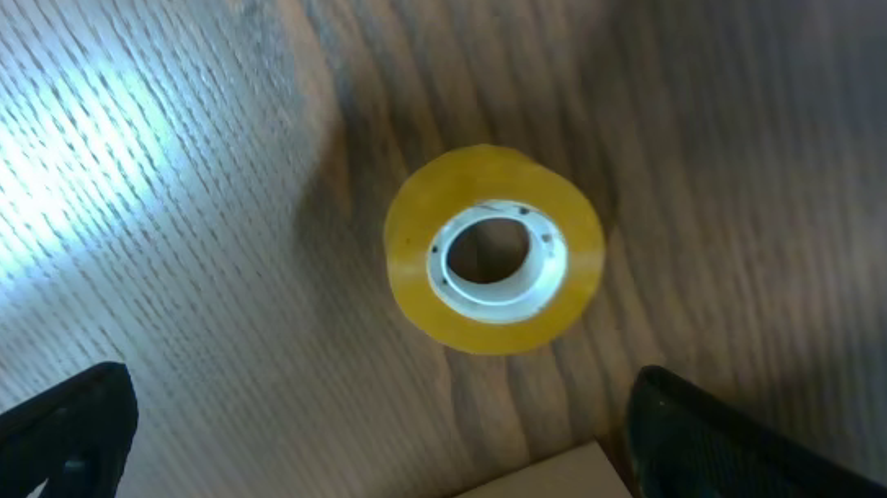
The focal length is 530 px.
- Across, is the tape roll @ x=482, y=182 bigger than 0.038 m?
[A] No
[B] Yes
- [B]
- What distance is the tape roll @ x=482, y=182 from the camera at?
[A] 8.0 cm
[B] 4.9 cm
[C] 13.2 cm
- [C]
